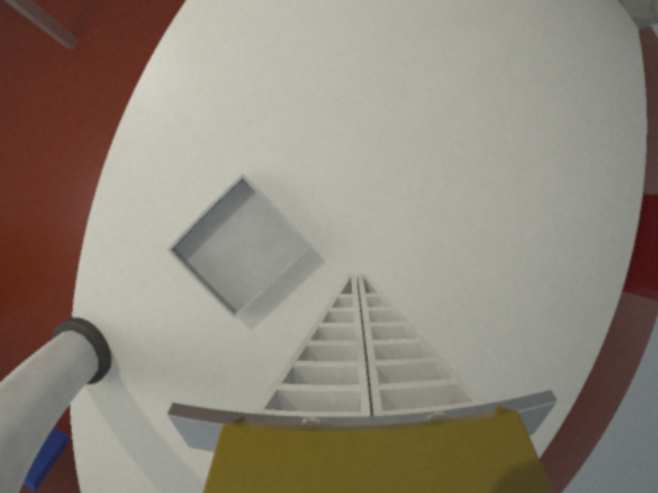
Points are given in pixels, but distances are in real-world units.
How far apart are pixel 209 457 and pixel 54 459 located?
71.51 inches

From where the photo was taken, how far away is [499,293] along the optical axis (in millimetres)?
395

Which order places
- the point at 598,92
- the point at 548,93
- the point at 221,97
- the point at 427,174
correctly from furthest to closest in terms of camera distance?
the point at 598,92 > the point at 548,93 > the point at 427,174 > the point at 221,97

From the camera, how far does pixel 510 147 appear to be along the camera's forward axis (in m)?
0.37

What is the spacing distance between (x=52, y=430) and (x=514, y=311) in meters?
2.36

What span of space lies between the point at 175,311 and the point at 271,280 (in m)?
0.12

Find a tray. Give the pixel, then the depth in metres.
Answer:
[238, 246], 0.320 metres

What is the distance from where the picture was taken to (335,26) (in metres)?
0.31

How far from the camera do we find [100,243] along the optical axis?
0.29 meters

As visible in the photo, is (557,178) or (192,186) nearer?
(192,186)

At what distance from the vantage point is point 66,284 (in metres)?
1.10

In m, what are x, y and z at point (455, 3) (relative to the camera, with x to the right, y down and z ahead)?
(0.188, -0.359, 0.329)

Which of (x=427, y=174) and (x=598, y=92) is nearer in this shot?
(x=427, y=174)

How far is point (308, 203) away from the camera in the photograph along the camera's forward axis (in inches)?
13.02

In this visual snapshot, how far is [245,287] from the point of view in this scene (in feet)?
1.07

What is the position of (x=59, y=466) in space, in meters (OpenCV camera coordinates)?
(-1.896, 1.549, 1.164)

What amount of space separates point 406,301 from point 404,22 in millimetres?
363

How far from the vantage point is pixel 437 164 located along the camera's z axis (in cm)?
35.2
